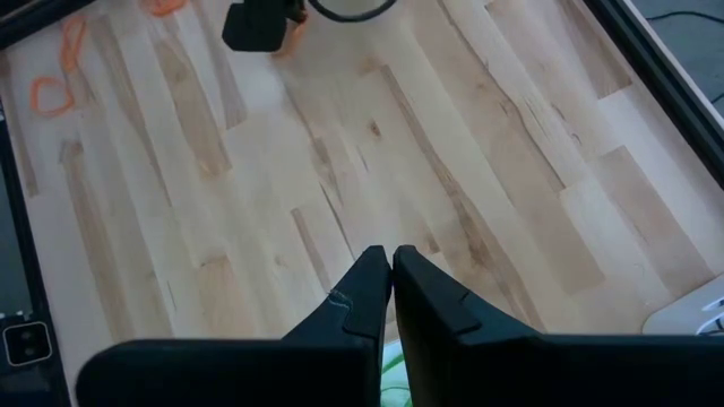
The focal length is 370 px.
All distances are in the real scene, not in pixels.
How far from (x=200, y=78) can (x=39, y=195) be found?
260 mm

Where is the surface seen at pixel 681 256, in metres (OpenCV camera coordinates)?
(0.312, 0.052, 0.353)

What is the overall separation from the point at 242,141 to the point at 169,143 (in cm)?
9.9

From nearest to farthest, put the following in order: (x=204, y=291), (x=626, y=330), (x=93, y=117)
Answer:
(x=626, y=330) < (x=204, y=291) < (x=93, y=117)

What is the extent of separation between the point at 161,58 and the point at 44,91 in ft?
0.581

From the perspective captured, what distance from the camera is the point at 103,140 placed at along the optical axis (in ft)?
1.553

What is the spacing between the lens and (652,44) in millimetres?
381

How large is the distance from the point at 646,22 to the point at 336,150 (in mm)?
361

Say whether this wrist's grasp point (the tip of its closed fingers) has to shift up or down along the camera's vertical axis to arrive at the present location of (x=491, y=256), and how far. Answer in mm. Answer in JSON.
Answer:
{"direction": "down", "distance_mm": 37}

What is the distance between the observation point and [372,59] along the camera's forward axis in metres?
0.439

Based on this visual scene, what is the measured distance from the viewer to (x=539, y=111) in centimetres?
39.9

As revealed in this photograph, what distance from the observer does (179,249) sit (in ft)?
1.411

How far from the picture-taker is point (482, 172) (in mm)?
396

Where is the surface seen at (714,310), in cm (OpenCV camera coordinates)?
(32.5, 9.9, 33.4)

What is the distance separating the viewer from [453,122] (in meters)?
0.411

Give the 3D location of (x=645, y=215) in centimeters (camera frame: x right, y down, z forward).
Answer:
(28.6, 1.3, 36.4)

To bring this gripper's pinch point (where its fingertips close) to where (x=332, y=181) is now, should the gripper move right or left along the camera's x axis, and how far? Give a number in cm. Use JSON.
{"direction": "left", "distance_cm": 4.3}

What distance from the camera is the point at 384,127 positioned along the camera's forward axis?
1.382ft

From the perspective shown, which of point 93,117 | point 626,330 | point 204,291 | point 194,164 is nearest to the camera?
point 626,330

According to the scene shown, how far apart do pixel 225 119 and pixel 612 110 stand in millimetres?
440

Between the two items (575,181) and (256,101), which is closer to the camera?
(575,181)

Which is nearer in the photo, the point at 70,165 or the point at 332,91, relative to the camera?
the point at 332,91

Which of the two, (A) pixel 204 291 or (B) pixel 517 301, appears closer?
(B) pixel 517 301

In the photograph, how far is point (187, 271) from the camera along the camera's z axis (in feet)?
1.389

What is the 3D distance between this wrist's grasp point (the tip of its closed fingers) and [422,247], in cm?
28.8

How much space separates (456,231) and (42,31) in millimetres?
638

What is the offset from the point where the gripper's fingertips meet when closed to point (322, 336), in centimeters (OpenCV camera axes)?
(-1.6, 0.3, -5.1)
